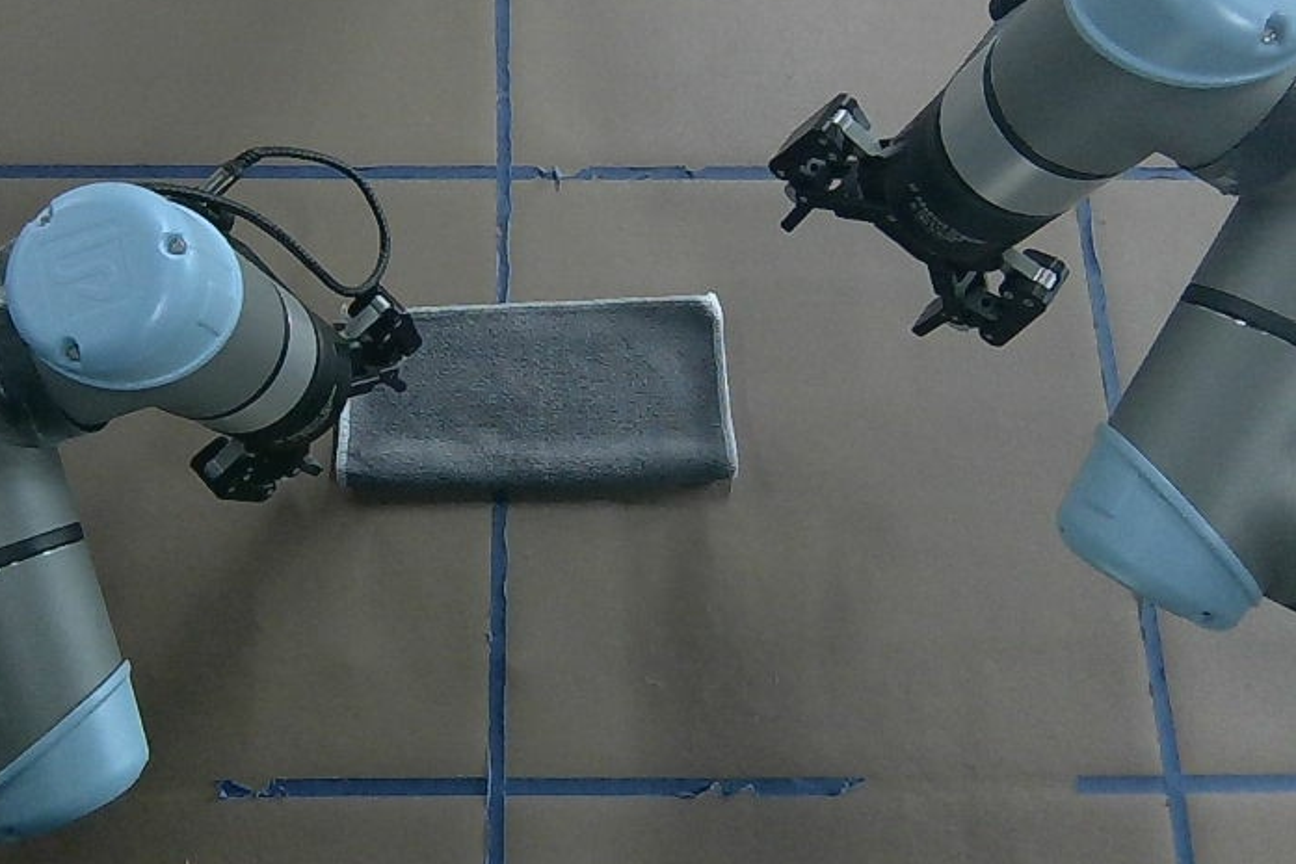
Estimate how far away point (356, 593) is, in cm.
79.4
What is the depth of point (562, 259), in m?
0.87
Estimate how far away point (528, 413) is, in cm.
82.5
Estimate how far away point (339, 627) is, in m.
0.79
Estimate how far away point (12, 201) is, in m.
0.89
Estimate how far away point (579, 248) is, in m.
0.88
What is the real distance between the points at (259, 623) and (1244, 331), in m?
0.56
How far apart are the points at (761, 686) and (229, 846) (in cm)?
32.3
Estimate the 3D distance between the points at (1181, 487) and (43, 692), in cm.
43.2
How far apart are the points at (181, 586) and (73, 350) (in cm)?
35.3
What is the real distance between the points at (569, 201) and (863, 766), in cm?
40.5
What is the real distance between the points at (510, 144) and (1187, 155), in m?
0.51
